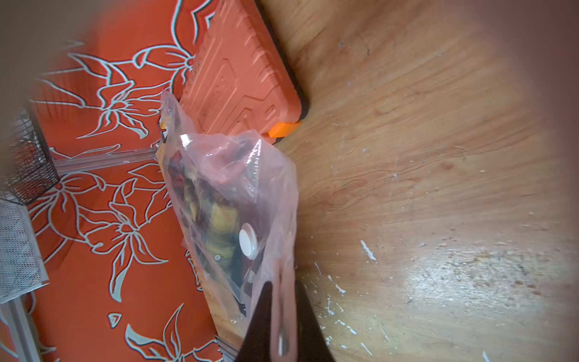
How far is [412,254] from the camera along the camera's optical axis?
0.236 m

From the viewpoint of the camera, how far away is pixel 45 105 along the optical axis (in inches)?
17.16

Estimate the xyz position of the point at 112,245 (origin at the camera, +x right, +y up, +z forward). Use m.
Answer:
(-0.583, -0.216, 0.689)

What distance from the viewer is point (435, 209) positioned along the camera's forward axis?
0.692 feet

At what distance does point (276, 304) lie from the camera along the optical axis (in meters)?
0.079

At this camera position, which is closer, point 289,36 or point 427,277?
point 427,277

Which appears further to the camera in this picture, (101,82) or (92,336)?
(92,336)

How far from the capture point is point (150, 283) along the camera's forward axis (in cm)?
72.3

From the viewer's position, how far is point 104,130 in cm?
59.6

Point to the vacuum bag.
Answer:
[266,188]

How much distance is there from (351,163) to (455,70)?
5.02 inches

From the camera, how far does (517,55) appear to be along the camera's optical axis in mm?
153

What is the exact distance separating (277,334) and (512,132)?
0.226 metres

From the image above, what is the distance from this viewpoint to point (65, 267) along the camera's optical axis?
0.609 metres

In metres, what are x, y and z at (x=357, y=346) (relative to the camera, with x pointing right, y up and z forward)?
(0.118, -0.252, 0.324)

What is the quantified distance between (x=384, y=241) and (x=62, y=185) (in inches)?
36.67

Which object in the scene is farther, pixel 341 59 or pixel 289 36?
pixel 289 36

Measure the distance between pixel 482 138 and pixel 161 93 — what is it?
0.626 meters
